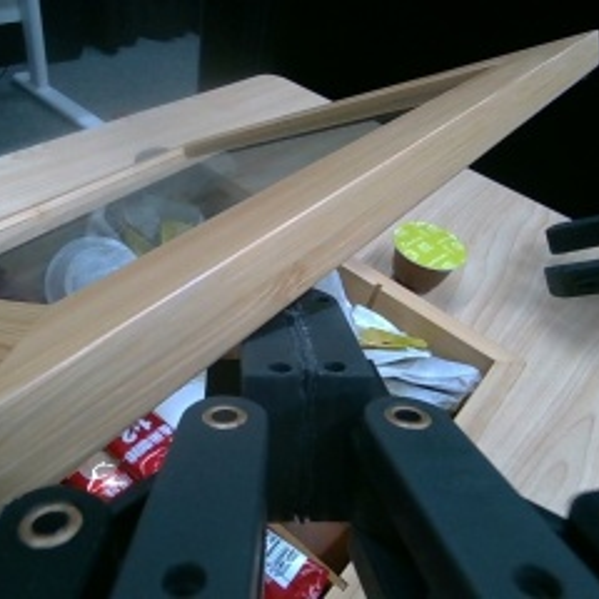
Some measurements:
- width of the small cup seen at (430, 248): 5.1 cm
- the small cup seen at (430, 248) distance from lens: 38.4 cm
